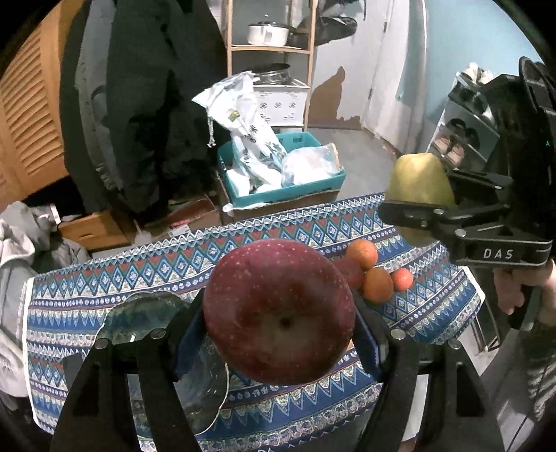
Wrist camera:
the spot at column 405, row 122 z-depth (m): 1.313
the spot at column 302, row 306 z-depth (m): 0.077
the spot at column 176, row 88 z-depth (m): 0.392
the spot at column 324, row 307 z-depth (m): 0.078
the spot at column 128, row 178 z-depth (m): 0.428
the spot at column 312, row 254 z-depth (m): 0.088
